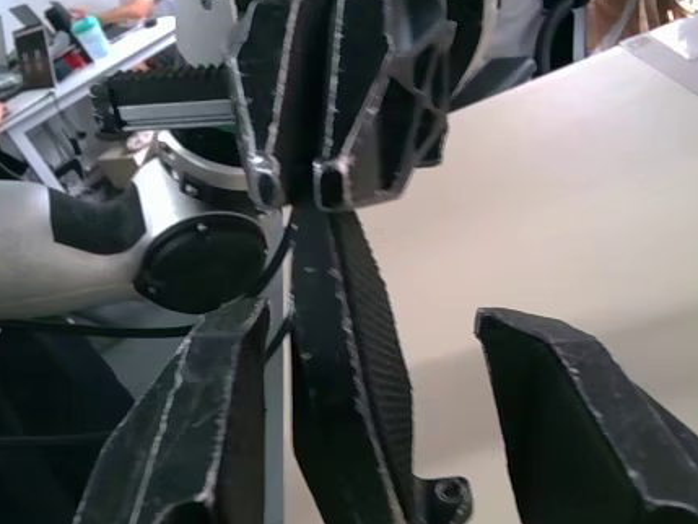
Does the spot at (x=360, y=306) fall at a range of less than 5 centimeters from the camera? no
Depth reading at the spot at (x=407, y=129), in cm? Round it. 10
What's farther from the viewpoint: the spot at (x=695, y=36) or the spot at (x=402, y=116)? spot at (x=695, y=36)
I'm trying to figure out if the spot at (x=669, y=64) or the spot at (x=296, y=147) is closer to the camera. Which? spot at (x=296, y=147)
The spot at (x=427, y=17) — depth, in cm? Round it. 11
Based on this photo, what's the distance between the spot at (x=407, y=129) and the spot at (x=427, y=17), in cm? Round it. 3
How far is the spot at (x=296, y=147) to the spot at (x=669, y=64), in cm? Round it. 65
